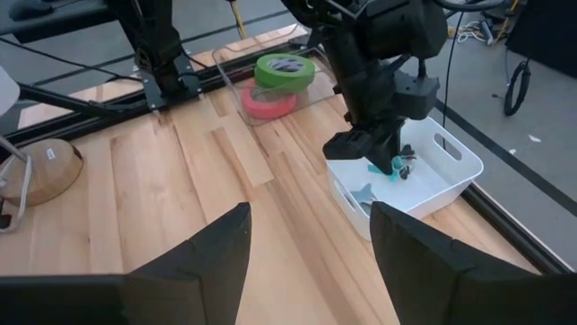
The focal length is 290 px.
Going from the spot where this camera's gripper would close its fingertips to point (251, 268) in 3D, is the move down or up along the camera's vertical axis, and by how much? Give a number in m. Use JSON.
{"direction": "down", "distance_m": 0.133}

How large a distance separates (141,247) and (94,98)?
1.516 feet

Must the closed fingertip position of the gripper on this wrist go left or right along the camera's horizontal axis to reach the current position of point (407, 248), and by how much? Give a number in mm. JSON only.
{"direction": "right", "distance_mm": 22}

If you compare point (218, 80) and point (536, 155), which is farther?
point (536, 155)

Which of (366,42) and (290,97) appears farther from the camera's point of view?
(290,97)

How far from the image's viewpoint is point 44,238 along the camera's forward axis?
484mm

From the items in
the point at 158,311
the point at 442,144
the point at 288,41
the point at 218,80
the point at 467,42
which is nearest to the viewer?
the point at 158,311

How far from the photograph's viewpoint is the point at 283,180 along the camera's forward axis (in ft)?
1.712

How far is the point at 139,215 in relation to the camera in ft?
1.633

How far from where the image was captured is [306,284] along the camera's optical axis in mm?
406

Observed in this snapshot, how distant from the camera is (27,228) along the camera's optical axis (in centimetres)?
50.0

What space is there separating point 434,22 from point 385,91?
0.284 feet

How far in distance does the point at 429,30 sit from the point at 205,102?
51.2cm

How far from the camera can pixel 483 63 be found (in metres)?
2.062

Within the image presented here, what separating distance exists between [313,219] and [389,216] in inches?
15.10

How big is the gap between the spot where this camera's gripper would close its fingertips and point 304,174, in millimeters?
417

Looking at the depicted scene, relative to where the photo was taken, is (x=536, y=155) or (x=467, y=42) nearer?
(x=536, y=155)

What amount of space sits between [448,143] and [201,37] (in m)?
2.582

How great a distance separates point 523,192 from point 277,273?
60.24 inches

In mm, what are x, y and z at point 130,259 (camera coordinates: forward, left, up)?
(449, 241, -147)

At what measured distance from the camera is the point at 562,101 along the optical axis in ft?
5.796

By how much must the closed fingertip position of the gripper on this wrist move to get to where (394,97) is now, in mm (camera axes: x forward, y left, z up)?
(244, -121, 99)

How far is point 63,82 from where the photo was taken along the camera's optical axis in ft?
7.429

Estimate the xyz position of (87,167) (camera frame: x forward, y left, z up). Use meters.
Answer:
(0.579, 0.395, -0.006)

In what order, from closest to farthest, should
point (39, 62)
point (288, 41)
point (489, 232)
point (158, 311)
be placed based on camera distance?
point (158, 311) < point (489, 232) < point (288, 41) < point (39, 62)

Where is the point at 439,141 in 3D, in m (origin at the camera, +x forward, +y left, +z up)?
(0.474, -0.250, 0.038)

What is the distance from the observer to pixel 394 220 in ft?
0.284
